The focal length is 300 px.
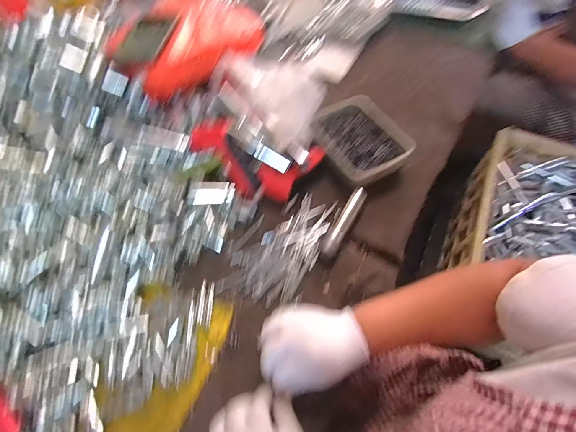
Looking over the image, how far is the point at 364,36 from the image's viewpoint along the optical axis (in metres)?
0.782

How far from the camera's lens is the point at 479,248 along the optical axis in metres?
0.615

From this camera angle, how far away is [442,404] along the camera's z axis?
0.303 m

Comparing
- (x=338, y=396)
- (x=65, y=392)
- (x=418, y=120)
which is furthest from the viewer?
(x=418, y=120)

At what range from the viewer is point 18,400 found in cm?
35.5

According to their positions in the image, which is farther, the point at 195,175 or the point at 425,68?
the point at 425,68

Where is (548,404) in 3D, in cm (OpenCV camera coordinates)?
(18.8, 13.5, 21.4)

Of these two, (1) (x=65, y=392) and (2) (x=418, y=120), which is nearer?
(1) (x=65, y=392)

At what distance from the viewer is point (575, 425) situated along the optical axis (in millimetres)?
191

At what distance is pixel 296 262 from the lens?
46.3 centimetres

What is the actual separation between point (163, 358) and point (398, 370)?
359 millimetres

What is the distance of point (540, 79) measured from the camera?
2.784ft

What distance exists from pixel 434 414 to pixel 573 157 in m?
0.830

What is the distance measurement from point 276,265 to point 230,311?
3.75 inches

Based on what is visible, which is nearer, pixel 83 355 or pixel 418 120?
pixel 83 355

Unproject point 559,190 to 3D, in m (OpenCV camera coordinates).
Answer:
(0.639, -0.060, 0.698)

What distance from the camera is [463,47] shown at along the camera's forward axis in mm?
827

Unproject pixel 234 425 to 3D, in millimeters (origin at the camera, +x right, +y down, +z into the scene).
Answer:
(-61, 238, 338)

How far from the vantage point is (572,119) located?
2.900 ft

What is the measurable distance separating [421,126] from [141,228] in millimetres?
580

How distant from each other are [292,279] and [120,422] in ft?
0.943

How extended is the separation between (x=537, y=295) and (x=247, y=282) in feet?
1.164

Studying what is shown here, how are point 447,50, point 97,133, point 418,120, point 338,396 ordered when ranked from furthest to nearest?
1. point 447,50
2. point 418,120
3. point 338,396
4. point 97,133
